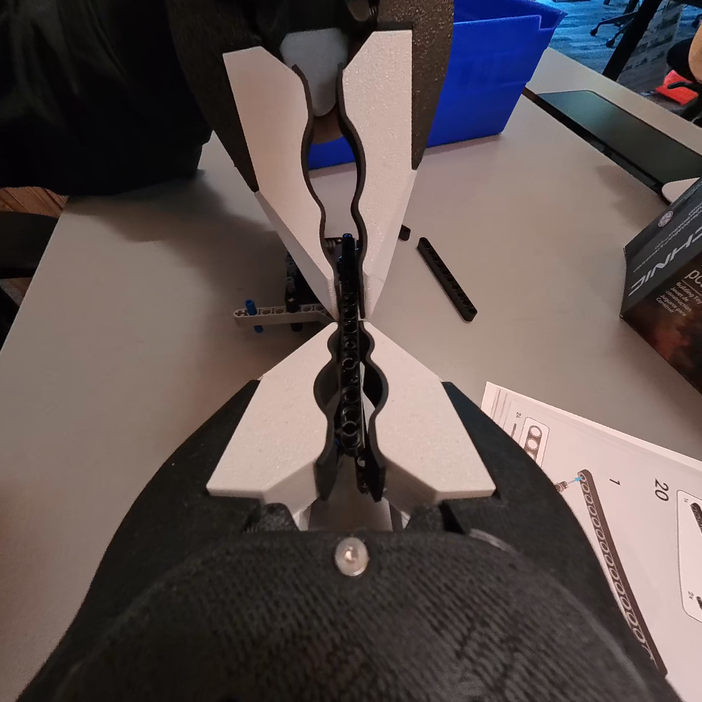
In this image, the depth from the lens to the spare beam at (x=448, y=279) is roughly 0.23 metres.
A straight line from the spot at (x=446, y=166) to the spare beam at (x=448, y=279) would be 0.18 metres long.
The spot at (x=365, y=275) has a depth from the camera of 0.13 metres.
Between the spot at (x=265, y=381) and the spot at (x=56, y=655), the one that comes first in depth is the spot at (x=56, y=655).
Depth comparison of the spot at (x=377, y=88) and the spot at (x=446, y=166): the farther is the spot at (x=446, y=166).
